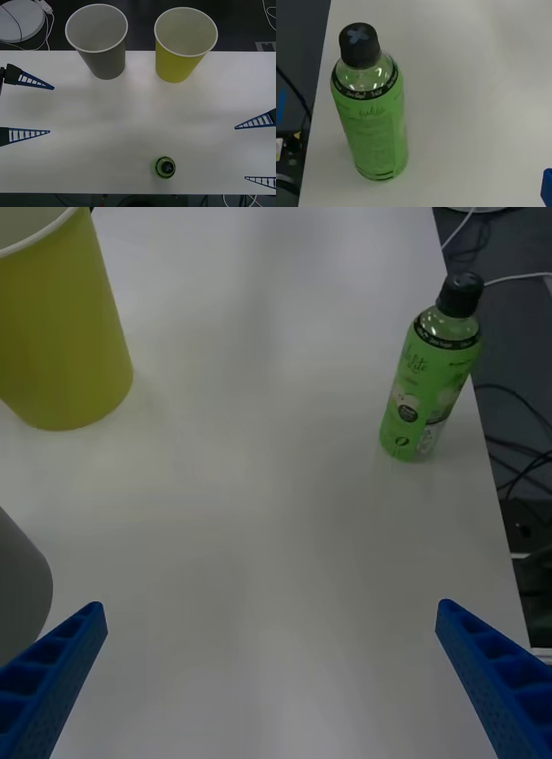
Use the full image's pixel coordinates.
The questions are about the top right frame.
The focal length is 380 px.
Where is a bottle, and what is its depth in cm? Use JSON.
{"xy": [370, 110], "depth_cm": 31.3}
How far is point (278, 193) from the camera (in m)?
0.78
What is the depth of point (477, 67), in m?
0.53
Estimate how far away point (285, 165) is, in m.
1.03
